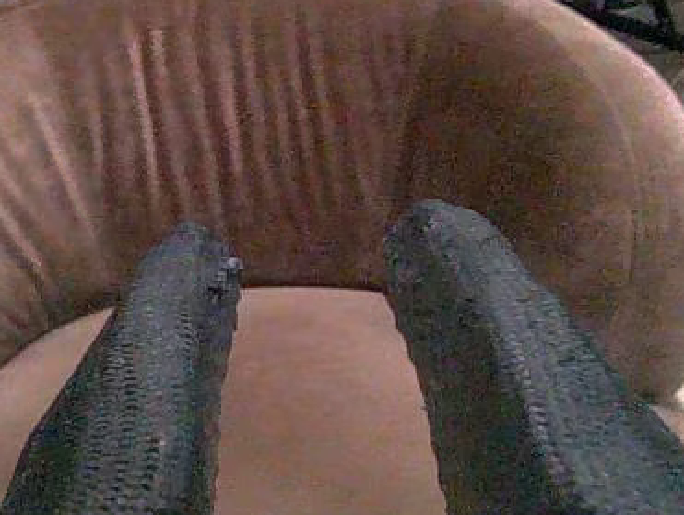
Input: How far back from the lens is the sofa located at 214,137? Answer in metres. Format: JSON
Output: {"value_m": 0.840}
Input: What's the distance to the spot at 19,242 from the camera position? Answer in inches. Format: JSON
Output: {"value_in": 30.2}
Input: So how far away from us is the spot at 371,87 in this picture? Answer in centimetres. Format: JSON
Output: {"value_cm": 83.0}
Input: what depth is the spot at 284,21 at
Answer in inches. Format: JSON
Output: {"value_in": 33.2}
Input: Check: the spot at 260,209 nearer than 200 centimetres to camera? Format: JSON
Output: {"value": true}
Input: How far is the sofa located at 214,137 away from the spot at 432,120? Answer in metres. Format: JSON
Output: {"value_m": 0.242}
